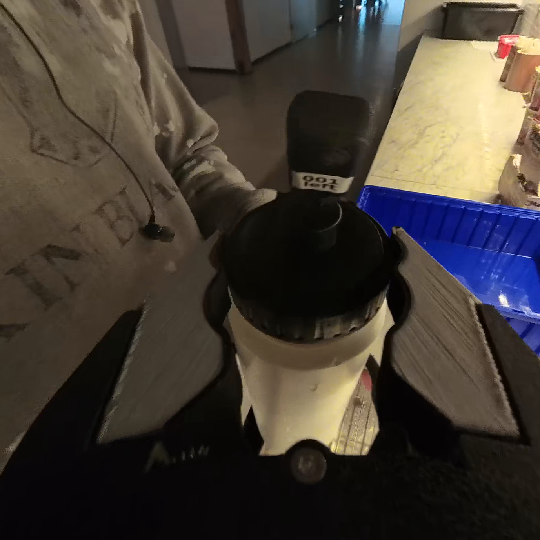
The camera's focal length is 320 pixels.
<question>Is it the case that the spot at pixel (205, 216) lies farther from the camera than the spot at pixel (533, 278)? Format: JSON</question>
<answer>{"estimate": false}</answer>
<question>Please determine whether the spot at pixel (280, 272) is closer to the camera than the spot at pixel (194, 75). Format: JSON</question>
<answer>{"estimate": true}</answer>
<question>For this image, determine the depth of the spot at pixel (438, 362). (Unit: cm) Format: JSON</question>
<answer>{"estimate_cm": 7.0}</answer>
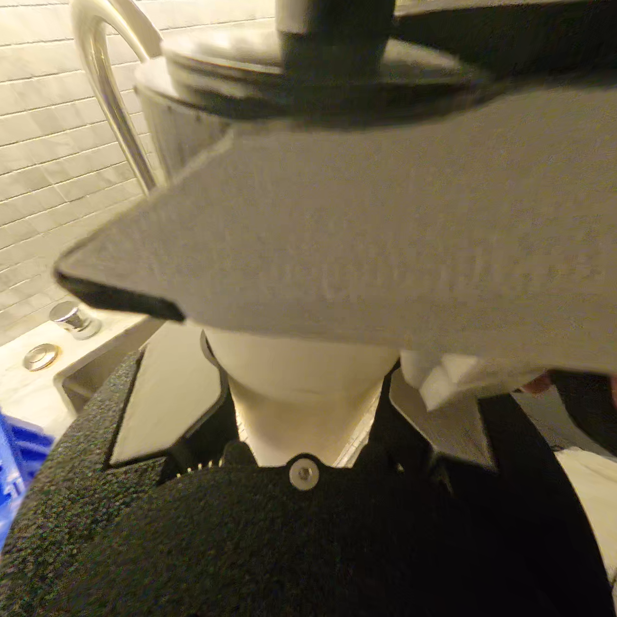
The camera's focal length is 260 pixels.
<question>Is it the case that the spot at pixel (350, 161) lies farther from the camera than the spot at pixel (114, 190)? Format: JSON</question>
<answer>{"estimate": false}</answer>
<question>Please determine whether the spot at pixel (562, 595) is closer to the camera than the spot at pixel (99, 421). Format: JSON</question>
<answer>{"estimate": true}</answer>
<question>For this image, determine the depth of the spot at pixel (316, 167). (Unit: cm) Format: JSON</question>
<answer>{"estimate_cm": 3.4}</answer>
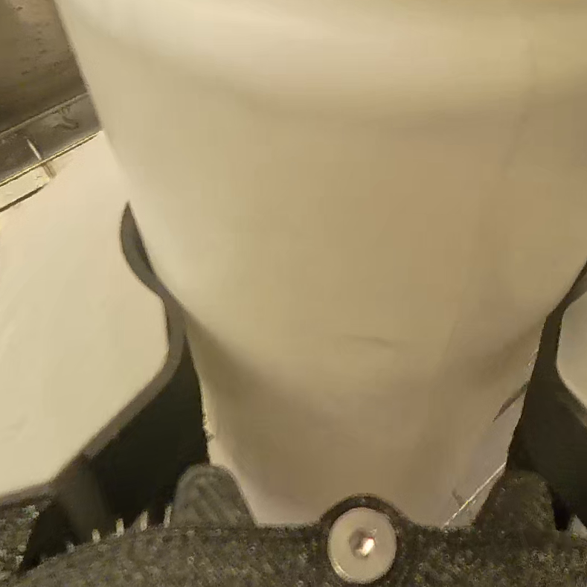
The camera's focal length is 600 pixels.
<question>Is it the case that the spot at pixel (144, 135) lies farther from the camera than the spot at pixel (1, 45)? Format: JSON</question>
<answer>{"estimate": false}</answer>
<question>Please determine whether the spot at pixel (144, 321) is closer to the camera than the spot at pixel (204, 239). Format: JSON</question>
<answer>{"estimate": false}</answer>
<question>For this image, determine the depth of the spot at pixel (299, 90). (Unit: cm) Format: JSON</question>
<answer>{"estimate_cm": 4.1}</answer>
